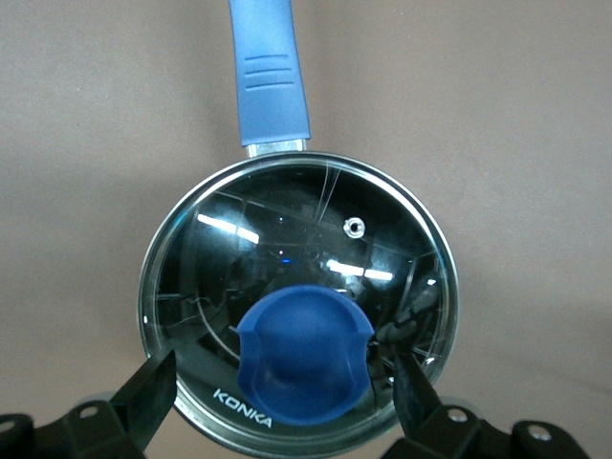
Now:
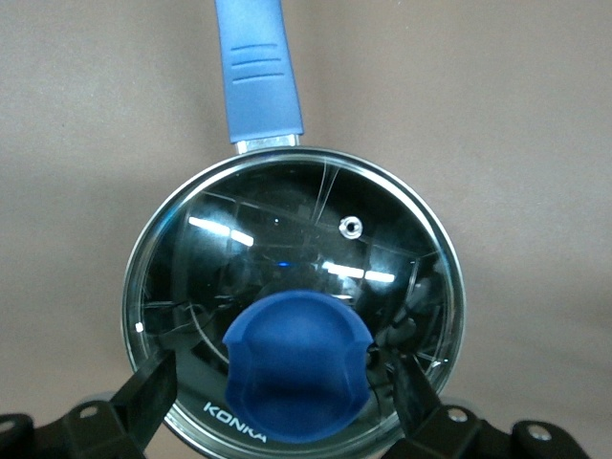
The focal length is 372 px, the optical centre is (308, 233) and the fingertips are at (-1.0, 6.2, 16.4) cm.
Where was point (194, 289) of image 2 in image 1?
[203, 283]
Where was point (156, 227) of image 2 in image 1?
[171, 224]
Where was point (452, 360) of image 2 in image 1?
[446, 356]
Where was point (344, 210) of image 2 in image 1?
[347, 211]
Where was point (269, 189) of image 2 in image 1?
[275, 190]
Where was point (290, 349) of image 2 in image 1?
[297, 339]
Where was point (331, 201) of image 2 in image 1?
[334, 202]
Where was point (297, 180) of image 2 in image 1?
[304, 181]
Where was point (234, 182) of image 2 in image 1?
[245, 183]
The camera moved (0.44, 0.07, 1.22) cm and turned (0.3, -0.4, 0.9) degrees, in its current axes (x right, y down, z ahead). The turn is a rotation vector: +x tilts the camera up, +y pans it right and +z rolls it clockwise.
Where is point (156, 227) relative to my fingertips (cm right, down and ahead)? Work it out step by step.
Same point in image 1: (171, 224)
Lens distortion: small
With the camera's turn undone = (171, 224) rotated by (-0.3, 0.4, -0.9) degrees = (174, 228)
Shift in x = 174 - 156 = 18 px
Pixels from centre = 174 - 308 = -134 px
Depth = (focal length × move right - pixels from centre × move ahead) / shift = (372 × 0.44 - (-134) × 1.22) / 18 = (163.68 - (-163.48)) / 18 = 327.16 / 18 = 18.2 cm
Right of the camera = (x - centre x) × depth / focal length = (156 - 308) × 18.2 / 372 = -7.4 cm
Down from the camera = (y - centre y) × depth / focal length = (227 - 233) × 18.2 / 372 = -0.3 cm
Offset = (right, down, depth) - fingertips = (-7.4, -0.3, 18.2) - (-1.0, 6.2, 16.4) = (-6.4, -6.5, 1.8) cm
Between the fingers? no
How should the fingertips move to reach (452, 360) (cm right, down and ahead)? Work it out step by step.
Same point in image 1: (446, 356)
Lens distortion: small
With the camera's turn undone = (446, 356) rotated by (-0.3, 0.4, -0.9) degrees = (451, 356)
Shift in y = 356 - 360 = -4 px, too small to triangulate
Depth by eye ≈ 18.6 cm
Right of the camera = (x - centre x) × depth / focal length = (452 - 308) × 18.6 / 372 = 7.2 cm
Down from the camera = (y - centre y) × depth / focal length = (360 - 233) × 18.6 / 372 = 6.4 cm
Offset = (right, down, depth) - fingertips = (7.2, 6.4, 18.6) - (-1.0, 6.2, 16.4) = (8.2, 0.2, 2.2) cm
Between the fingers? no
